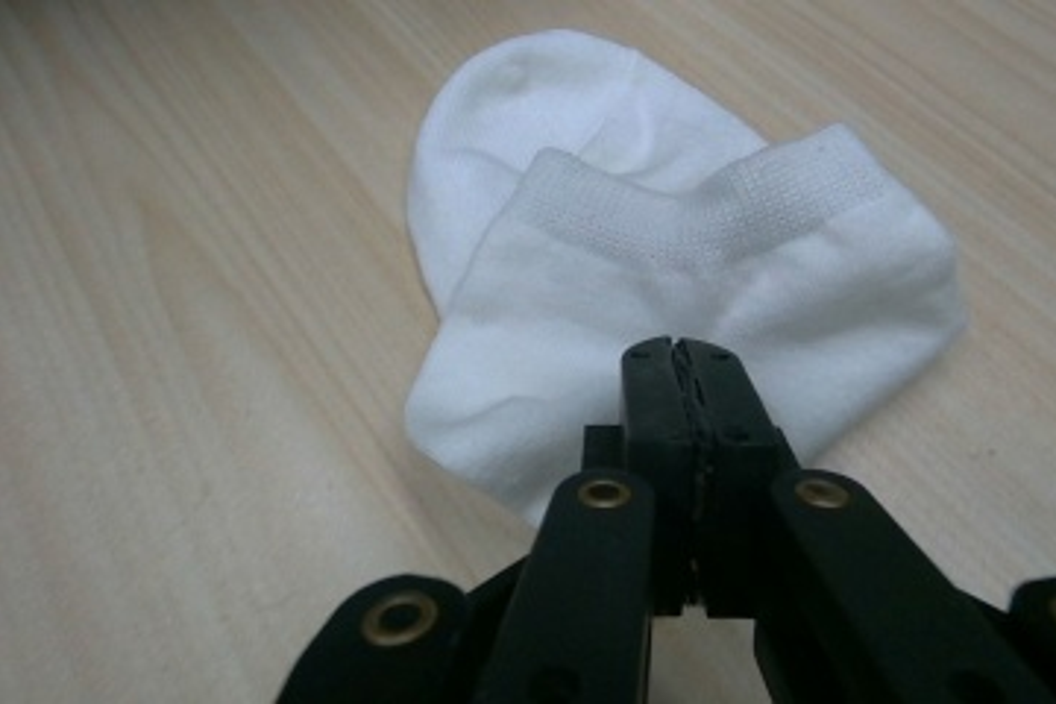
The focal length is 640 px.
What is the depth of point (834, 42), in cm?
15.9
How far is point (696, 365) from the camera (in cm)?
8.8
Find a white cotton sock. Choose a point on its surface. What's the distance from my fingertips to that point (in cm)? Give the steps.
Where the fingertips would meet: at (668, 388), depth ≈ 11.2 cm
White cotton sock: at (784, 265), depth ≈ 9.9 cm
Forward = object depth - fingertip depth = 9.9 - 11.2 = -1.3 cm
Right of the fingertips ≈ 1.7 cm
Down from the fingertips ≈ -2.0 cm
Straight-line distance = √(forward² + right² + down²) = √((-1.3)² + 1.7² + (-2.0)²) = 2.9 cm
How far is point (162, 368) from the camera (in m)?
0.120
